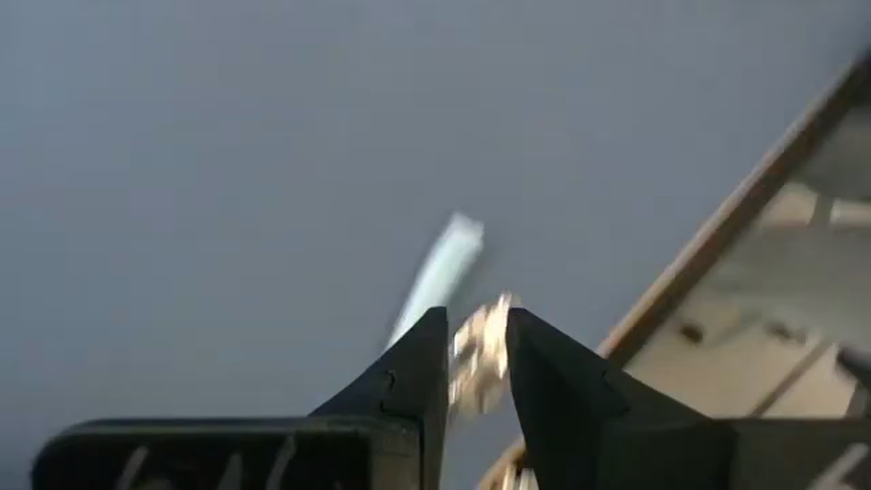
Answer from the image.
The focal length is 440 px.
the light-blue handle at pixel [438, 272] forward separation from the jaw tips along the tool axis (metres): 0.09
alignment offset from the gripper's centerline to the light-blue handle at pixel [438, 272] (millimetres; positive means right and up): [-11, -23]
